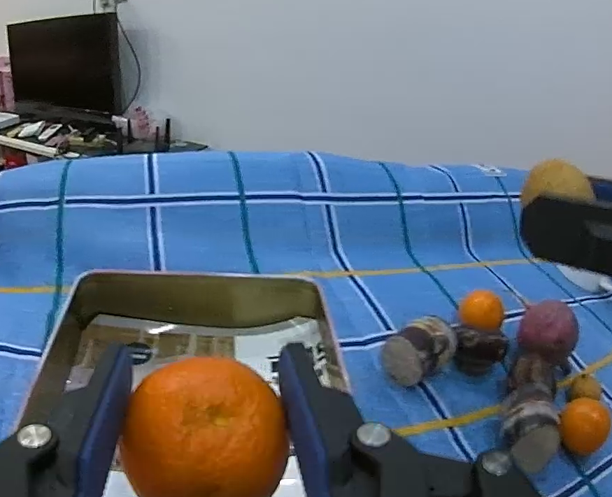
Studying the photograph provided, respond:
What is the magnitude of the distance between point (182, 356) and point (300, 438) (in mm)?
178

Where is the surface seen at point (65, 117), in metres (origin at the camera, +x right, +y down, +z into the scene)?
(-1.054, -0.605, 1.630)

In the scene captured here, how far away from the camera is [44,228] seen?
30.0 cm

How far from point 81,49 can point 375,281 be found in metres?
1.694

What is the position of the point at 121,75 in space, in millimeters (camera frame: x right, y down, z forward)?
(-760, -752, 1598)

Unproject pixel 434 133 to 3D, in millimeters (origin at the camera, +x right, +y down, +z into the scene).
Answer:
(428, -360, 1305)

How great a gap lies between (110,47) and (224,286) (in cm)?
157.7

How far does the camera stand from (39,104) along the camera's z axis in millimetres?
1675

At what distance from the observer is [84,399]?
0.269 ft

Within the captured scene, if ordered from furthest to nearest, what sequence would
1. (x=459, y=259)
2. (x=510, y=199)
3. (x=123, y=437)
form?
(x=510, y=199) → (x=459, y=259) → (x=123, y=437)

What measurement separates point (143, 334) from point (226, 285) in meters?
0.064

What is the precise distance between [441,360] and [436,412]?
0.107 feet

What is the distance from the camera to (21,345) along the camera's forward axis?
22.2 centimetres

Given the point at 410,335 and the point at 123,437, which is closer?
the point at 123,437

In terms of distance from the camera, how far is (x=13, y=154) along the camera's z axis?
64.38 inches

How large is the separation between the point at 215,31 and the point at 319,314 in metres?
1.453

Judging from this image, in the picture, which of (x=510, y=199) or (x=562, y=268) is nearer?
(x=562, y=268)

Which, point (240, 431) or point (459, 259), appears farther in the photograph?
point (459, 259)

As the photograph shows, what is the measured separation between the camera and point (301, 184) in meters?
0.392

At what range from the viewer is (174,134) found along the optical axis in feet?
5.410

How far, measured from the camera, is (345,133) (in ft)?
4.636

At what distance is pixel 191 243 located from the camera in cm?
33.7

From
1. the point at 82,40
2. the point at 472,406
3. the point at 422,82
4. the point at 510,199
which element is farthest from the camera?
the point at 82,40
